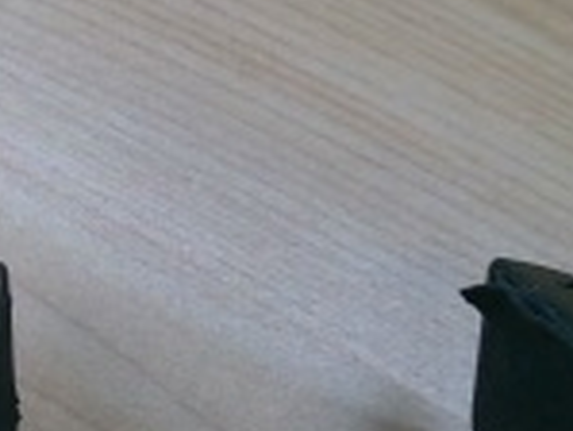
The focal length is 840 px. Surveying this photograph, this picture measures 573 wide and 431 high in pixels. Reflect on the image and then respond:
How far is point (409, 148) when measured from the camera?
0.140 meters

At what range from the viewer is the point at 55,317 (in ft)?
0.393

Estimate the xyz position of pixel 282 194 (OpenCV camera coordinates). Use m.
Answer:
(-0.001, -0.003, 0.133)

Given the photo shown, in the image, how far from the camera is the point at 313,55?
0.146 meters

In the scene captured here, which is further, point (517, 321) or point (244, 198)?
point (244, 198)

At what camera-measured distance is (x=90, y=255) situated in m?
0.125

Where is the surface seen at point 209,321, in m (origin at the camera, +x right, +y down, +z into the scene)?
(-0.012, 0.016, 0.122)

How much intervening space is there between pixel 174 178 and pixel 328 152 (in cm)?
2.5

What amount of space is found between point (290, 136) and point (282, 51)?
17mm

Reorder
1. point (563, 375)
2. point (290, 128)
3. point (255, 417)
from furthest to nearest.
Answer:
point (290, 128) → point (255, 417) → point (563, 375)

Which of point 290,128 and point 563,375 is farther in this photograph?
point 290,128

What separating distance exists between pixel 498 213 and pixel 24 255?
74 mm

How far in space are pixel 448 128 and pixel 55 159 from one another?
0.210 ft

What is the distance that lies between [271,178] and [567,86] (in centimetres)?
5.4

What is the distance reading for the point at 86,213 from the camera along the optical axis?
128 millimetres

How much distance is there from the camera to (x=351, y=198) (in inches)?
5.29

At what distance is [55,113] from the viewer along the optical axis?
0.136 meters

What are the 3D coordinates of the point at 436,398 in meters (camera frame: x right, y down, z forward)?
(0.021, 0.026, 0.121)

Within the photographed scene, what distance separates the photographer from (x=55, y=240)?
12.6cm

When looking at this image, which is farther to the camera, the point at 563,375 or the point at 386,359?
the point at 386,359

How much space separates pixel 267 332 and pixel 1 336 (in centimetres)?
4.7

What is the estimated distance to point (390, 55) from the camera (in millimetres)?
148

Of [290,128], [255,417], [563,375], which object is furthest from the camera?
[290,128]
